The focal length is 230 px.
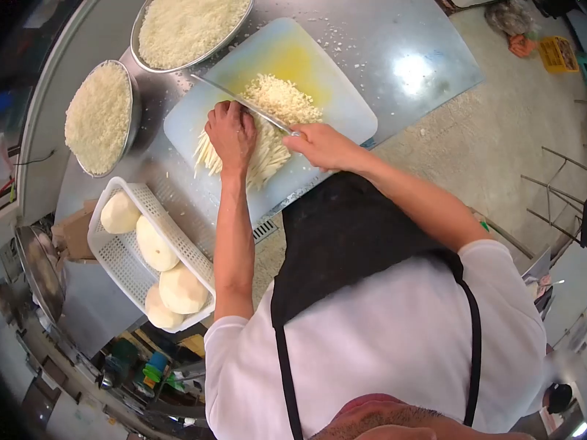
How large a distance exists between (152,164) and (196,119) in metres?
0.214

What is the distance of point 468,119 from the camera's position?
45.22 inches

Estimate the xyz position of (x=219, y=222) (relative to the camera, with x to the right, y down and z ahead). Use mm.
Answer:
(-137, 4, 404)

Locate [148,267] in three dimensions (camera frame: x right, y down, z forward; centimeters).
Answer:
(-52.0, 16.7, 67.1)

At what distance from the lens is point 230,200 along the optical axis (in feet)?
1.294

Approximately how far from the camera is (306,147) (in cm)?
34.2

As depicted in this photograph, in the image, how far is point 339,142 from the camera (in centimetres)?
32.1

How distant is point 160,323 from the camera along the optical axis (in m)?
0.562

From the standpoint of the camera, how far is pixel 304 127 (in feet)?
1.184

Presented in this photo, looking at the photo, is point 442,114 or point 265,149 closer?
point 265,149

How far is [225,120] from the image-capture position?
37.2 cm

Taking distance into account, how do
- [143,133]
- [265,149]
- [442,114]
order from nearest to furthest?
[265,149] → [143,133] → [442,114]

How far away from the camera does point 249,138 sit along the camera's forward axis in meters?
0.387

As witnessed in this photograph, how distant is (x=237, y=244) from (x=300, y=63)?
388 millimetres

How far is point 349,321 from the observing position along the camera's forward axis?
195 millimetres

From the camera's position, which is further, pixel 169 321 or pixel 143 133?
pixel 169 321

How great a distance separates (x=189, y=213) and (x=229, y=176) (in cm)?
24.9

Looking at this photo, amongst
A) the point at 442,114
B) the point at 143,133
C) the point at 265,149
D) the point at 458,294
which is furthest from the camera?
the point at 442,114

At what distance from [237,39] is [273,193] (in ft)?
1.279

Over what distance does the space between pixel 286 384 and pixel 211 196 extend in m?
0.469

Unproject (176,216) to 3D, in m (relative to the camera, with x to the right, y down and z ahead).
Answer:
(-0.332, -0.009, 0.583)

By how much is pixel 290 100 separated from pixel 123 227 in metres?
0.532
